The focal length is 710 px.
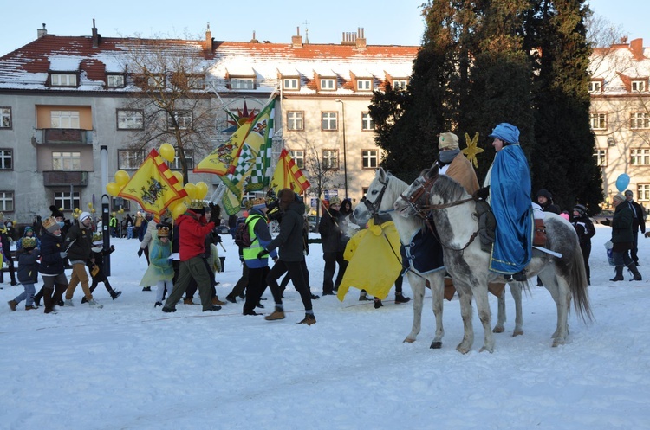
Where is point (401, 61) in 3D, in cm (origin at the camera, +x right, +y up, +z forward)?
(620, 1241, 5706)

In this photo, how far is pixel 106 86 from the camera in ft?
170

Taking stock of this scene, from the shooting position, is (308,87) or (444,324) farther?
(308,87)

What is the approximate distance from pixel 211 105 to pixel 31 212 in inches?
600

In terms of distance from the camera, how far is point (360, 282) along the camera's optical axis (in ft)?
36.4

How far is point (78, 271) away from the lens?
13211mm

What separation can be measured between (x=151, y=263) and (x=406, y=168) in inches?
498

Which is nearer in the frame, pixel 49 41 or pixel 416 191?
pixel 416 191

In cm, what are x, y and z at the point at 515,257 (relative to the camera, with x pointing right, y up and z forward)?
(211, -47, 783)

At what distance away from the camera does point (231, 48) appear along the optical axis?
56.5m

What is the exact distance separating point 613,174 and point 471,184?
52746 millimetres

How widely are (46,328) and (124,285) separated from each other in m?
6.35

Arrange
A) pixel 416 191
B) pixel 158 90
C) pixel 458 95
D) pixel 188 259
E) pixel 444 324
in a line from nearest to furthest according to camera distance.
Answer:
pixel 416 191 → pixel 444 324 → pixel 188 259 → pixel 458 95 → pixel 158 90

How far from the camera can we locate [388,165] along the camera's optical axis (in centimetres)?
2453

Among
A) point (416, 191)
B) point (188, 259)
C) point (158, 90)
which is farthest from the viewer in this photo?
point (158, 90)

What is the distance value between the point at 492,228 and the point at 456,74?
16.5 m

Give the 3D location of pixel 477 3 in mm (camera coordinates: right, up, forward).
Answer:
(5147, 7145, 23734)

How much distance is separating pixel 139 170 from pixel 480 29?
1359 cm

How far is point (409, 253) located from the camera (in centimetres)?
877

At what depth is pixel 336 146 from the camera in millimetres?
55062

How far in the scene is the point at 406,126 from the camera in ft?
79.2

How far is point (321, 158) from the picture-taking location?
54375mm
